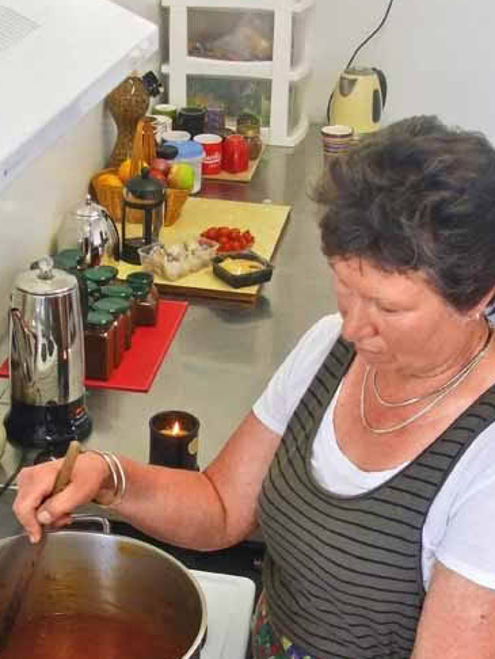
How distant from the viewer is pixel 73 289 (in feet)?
5.52

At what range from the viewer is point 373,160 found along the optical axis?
1.22 m

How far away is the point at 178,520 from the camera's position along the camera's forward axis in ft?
4.76

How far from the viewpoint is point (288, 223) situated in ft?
8.80

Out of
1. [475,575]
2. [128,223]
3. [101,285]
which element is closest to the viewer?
[475,575]

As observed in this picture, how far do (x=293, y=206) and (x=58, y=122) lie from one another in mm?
1591

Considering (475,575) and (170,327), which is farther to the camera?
(170,327)

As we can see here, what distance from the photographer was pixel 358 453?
1320 mm

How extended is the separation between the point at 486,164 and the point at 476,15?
2.29 meters

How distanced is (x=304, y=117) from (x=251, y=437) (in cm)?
203

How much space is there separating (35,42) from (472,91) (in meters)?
2.27

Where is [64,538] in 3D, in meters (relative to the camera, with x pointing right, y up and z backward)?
(-0.19, -0.22, -1.21)

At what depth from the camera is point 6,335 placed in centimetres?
209

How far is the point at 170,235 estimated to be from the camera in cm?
253

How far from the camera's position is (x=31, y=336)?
5.50ft

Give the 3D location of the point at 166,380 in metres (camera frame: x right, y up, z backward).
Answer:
(-0.14, -0.09, -1.99)

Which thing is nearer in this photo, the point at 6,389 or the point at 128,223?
the point at 6,389

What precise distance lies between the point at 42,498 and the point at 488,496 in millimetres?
460

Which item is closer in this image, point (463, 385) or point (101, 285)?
point (463, 385)

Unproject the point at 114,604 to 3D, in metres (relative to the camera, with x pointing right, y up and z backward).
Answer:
(-0.14, -0.29, -1.23)

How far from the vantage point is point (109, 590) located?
4.03ft

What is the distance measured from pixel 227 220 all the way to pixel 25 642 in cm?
154

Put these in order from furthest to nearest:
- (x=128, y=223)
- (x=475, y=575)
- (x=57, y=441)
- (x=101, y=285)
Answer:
1. (x=128, y=223)
2. (x=101, y=285)
3. (x=57, y=441)
4. (x=475, y=575)
